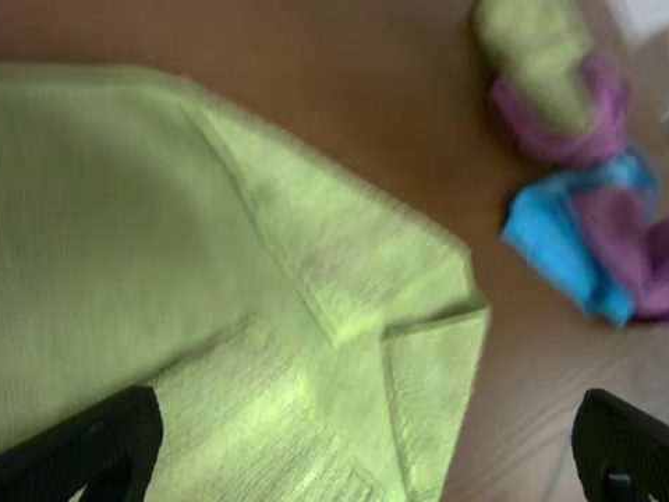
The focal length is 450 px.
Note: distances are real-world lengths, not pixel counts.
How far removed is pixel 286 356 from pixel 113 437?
6.87 inches

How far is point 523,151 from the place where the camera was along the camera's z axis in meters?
0.457

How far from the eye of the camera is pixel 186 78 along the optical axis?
27.1 centimetres

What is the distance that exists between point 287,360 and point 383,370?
0.067 metres

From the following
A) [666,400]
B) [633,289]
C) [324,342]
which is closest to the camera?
[324,342]

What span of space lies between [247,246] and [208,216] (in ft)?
0.087

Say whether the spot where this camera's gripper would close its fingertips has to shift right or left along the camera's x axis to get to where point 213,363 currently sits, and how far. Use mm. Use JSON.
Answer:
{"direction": "left", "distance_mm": 66}

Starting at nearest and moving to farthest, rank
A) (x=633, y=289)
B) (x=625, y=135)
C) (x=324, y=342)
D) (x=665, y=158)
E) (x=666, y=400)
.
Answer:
1. (x=324, y=342)
2. (x=633, y=289)
3. (x=666, y=400)
4. (x=625, y=135)
5. (x=665, y=158)

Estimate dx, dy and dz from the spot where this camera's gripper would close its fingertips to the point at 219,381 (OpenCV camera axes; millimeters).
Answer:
(-63, 32, 137)

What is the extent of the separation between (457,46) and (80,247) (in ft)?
1.283

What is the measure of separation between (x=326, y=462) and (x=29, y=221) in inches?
7.42

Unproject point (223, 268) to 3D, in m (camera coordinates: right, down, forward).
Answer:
(-0.060, 0.009, 0.250)

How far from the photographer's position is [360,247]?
30.4cm

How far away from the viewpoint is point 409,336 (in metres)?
0.304

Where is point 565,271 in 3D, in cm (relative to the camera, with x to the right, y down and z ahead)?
(22.6, 2.0, 42.7)

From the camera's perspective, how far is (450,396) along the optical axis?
1.018 ft

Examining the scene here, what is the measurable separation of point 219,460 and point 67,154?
0.165 metres

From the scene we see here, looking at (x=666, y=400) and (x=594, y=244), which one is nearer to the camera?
(x=594, y=244)

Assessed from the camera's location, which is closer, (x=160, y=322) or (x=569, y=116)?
(x=160, y=322)

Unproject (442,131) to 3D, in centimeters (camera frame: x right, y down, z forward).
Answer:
(9.5, -10.5, 39.2)

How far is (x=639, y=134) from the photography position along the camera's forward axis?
66.4 cm

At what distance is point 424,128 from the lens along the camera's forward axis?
14.95 inches

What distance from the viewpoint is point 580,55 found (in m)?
0.475

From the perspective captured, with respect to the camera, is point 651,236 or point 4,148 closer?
point 4,148

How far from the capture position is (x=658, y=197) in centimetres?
63.6

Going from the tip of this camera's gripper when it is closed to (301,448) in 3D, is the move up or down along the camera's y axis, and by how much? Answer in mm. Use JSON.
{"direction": "down", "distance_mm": 72}

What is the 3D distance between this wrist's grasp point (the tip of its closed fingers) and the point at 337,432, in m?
0.177
